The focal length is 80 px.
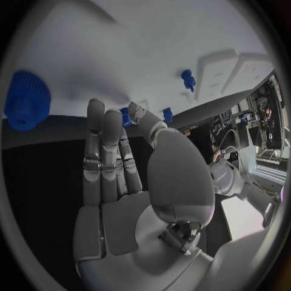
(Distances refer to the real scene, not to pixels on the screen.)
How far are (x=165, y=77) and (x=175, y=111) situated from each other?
0.136 meters

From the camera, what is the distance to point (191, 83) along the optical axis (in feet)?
0.245

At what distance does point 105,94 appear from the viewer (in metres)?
0.086

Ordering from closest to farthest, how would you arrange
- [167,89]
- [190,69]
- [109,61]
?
[109,61]
[190,69]
[167,89]

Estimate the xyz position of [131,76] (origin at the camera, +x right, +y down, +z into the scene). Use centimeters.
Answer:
(-1.2, -5.7, 7.3)

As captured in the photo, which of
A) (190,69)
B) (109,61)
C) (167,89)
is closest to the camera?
(109,61)

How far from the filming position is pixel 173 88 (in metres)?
0.106

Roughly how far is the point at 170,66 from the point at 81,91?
0.313 feet

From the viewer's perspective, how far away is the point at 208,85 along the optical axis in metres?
0.095

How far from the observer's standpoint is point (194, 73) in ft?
0.250

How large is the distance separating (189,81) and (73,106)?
0.146 meters

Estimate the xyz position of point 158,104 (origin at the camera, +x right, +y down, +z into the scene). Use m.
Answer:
(0.030, -0.063, 0.152)

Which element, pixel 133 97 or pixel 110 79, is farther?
pixel 133 97

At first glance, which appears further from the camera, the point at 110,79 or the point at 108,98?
the point at 108,98

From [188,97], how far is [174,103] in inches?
1.33

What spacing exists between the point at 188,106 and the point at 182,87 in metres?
0.102

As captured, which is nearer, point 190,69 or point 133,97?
point 190,69

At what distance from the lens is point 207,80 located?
8.4 centimetres

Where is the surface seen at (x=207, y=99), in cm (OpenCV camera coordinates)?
(16.0, -9.2, 15.6)

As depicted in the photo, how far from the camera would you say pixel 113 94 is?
0.091m

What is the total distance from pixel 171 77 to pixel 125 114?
80 millimetres

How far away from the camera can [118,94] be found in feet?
0.309

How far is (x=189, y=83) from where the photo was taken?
75 millimetres
